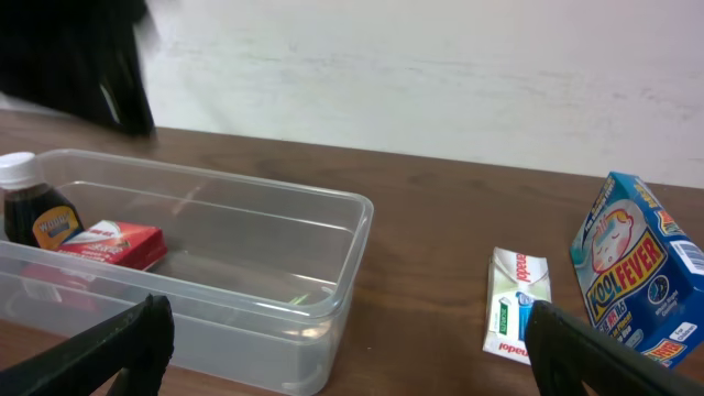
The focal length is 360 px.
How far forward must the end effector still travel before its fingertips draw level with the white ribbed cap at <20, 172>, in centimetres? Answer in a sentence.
The remaining forward travel before the fingers are even with the white ribbed cap at <20, 172> is 18.9 cm.

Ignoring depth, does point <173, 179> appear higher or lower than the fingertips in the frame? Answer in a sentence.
Point <173, 179> is higher in the frame.

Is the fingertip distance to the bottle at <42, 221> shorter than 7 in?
No

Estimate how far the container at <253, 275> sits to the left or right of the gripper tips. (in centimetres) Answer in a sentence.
The lateral shift required before the jaws line up with the container at <253, 275> is 9.4 cm left.

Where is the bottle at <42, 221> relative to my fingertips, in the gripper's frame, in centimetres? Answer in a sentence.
In the end effector's frame, the offset from the fingertips to the bottle at <42, 221> is 25.9 cm left, 7.2 cm down and 18.8 cm forward.

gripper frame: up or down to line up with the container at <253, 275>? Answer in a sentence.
To aim directly at the container at <253, 275>, the end effector must shift, in its own frame, down.

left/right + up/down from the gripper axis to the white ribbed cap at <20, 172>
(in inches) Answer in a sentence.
Aligning the claw with the white ribbed cap at <20, 172> in the end effector's frame takes 10.3 in left and 1.1 in down.

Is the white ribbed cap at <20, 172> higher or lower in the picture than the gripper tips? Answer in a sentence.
In the picture, the white ribbed cap at <20, 172> appears higher than the gripper tips.

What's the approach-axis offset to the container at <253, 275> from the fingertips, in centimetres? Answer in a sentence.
Counting only the direction the gripper points, the container at <253, 275> is ahead of the jaw tips by 21.1 cm.

